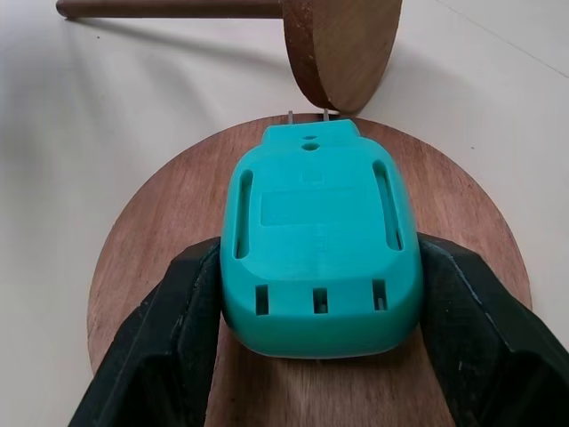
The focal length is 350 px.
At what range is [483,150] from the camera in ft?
0.476

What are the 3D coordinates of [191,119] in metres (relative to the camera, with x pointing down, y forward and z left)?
(-0.048, 0.176, 0.046)

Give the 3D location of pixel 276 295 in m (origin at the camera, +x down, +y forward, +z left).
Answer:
(0.018, 0.077, 0.001)

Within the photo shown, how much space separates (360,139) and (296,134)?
0.81 inches

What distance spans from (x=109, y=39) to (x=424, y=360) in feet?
0.844

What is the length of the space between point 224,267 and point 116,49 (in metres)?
0.203

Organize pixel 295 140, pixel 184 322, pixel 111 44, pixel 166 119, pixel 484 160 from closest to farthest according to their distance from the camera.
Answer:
pixel 184 322 < pixel 295 140 < pixel 484 160 < pixel 166 119 < pixel 111 44

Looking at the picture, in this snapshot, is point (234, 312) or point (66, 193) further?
point (66, 193)

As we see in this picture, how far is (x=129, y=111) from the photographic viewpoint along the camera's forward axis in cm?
18.4

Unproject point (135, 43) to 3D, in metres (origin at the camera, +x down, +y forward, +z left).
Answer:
(-0.111, 0.223, 0.095)

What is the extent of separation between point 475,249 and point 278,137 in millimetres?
72

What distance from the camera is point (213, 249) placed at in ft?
0.288

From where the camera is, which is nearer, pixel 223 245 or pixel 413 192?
pixel 223 245

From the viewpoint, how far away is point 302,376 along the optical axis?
93 millimetres

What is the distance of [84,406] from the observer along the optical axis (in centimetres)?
5.4

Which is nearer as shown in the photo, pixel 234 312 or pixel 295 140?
pixel 234 312

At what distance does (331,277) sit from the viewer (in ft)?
0.251

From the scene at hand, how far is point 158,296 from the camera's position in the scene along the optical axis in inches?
2.72

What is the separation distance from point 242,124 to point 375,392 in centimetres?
11.4

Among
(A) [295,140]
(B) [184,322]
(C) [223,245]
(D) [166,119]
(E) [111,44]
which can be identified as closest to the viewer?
(B) [184,322]

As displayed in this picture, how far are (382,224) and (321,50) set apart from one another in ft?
0.226

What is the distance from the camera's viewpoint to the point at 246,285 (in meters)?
0.079

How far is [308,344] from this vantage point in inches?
3.02
